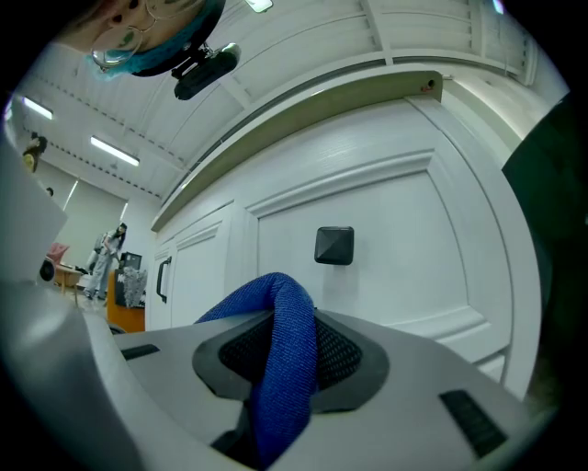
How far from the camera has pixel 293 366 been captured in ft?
0.219

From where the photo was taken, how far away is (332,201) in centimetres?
13.4

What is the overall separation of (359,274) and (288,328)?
70 mm

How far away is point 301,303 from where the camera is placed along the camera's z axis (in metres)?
0.096

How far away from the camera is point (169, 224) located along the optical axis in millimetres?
412

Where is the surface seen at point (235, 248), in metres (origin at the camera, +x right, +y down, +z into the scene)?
(-0.077, 0.009, 0.178)

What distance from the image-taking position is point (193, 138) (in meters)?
1.853

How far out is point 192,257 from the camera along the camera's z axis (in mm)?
253

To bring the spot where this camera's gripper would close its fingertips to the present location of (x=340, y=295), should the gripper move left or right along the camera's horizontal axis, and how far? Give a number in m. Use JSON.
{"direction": "right", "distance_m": 0.047}

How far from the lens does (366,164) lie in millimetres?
119

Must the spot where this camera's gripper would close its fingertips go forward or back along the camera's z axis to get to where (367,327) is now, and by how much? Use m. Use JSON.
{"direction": "back", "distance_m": 0.038}

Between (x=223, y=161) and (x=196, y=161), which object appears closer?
(x=223, y=161)

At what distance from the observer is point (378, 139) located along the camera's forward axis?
12.1cm

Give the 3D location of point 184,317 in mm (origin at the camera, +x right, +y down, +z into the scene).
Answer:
(-224, 156, 220)

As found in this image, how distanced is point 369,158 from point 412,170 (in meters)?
0.044

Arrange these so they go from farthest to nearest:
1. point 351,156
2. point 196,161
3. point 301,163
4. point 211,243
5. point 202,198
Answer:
point 196,161
point 202,198
point 211,243
point 301,163
point 351,156

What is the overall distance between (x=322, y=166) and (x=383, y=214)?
0.279ft

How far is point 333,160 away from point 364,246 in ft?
0.328

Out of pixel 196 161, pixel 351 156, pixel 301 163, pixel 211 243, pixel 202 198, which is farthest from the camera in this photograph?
pixel 196 161

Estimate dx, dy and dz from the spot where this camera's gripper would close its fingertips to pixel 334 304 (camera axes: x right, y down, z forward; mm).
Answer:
(42, 0, 3)

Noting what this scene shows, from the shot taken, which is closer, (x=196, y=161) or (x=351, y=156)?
(x=351, y=156)

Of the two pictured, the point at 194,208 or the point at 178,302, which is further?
the point at 194,208

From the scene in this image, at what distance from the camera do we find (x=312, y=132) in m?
0.176

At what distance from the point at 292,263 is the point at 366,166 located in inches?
4.85

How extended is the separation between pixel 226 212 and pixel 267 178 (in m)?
0.091

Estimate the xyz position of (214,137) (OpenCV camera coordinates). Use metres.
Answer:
(-1.369, -1.813, 1.882)

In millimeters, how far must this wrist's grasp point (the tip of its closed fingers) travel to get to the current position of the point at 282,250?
60
